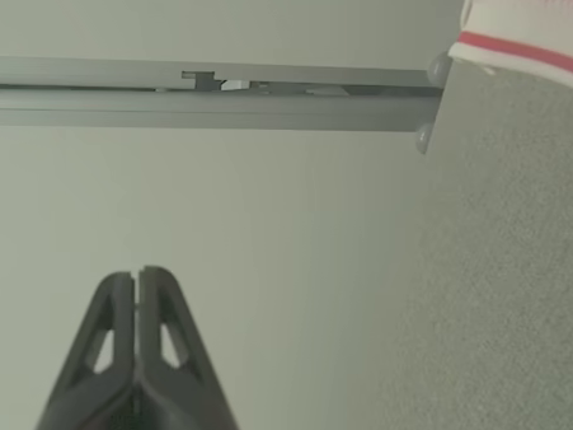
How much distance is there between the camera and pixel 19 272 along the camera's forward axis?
74.6 cm

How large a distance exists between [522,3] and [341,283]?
649 millimetres

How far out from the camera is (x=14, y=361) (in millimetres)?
817

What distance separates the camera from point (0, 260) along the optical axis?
0.73 metres

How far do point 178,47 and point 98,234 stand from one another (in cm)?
24.5

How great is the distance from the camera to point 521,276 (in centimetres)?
29.3

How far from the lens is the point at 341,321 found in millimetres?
845

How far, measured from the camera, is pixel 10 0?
0.59 m

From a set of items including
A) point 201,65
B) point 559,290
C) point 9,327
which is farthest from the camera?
point 9,327

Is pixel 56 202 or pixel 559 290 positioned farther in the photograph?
pixel 56 202

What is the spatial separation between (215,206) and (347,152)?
0.16 metres

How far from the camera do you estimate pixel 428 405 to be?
1.205 feet

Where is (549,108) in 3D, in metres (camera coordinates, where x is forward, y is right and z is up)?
(0.283, 0.102, 0.043)

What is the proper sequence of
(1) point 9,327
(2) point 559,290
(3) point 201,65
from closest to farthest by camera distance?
(2) point 559,290 → (3) point 201,65 → (1) point 9,327

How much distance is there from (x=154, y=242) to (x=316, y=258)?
0.20 meters

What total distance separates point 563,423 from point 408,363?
0.14 m

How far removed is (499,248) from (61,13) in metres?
0.49

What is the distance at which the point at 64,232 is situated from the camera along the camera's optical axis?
0.73 metres

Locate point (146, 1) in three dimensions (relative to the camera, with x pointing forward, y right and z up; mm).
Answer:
(619, -140, 216)

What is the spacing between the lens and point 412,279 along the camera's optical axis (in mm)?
408

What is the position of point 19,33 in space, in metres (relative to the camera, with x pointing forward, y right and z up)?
(0.612, -0.275, 0.192)
